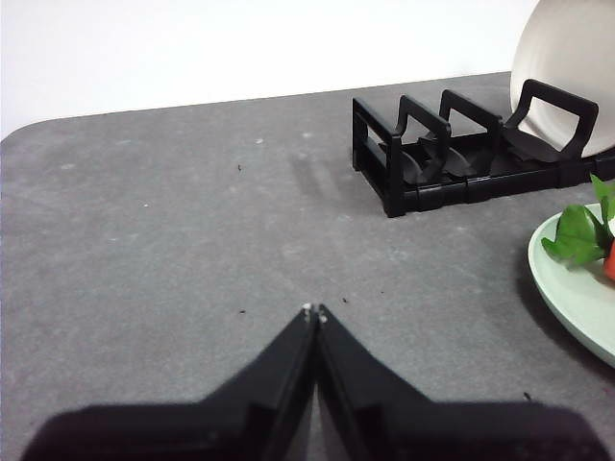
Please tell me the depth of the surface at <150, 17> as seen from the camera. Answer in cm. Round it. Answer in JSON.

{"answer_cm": 64}

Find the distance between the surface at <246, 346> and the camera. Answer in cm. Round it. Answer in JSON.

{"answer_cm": 28}

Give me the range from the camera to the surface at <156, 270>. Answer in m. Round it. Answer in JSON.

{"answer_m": 0.35}

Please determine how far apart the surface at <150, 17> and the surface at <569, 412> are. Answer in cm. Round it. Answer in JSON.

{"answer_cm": 73}

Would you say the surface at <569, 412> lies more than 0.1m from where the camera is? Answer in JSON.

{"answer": false}

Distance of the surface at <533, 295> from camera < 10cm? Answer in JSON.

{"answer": false}

